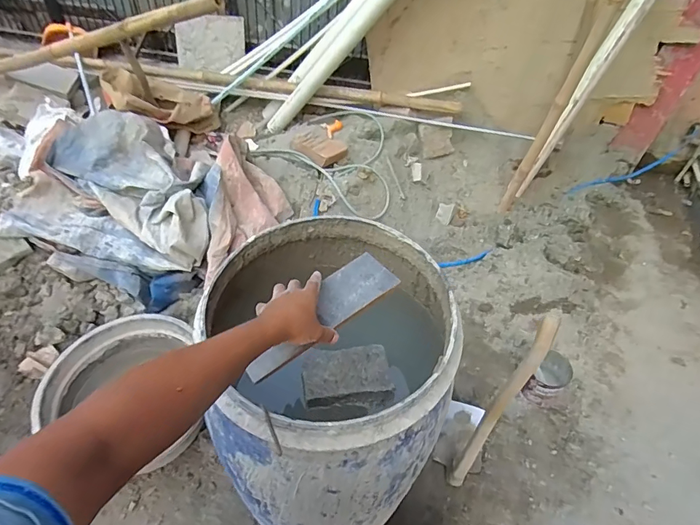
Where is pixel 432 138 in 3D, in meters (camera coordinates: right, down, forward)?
(0.480, -0.728, 2.470)

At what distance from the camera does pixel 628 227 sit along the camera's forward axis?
7.954ft

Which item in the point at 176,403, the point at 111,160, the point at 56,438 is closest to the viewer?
the point at 56,438

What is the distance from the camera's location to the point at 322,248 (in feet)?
3.049

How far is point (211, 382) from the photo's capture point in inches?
16.67

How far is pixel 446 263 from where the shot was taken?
2.109m

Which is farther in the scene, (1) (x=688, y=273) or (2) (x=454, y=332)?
(1) (x=688, y=273)

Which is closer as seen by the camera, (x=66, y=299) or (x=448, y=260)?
(x=66, y=299)

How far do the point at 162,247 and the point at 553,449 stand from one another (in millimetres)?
1666

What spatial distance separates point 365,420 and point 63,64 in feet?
8.575

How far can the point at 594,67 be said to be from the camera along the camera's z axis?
215.0cm

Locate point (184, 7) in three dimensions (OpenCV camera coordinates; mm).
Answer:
(-611, -946, 1565)

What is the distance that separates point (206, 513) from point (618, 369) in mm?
1629

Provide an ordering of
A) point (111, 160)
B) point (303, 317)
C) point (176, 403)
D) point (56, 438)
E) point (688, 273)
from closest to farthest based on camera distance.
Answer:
1. point (56, 438)
2. point (176, 403)
3. point (303, 317)
4. point (111, 160)
5. point (688, 273)

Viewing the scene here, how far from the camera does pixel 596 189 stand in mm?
2557

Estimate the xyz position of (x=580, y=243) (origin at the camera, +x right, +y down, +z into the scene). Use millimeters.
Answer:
(1204, -101, 2205)

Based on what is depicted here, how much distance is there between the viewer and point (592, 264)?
2.136 metres

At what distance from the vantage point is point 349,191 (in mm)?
2131

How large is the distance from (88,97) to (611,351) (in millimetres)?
2893

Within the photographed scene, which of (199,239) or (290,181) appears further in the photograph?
(290,181)

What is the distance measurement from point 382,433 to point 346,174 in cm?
174.1

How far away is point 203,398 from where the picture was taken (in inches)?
16.57

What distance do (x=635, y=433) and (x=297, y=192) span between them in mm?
1694
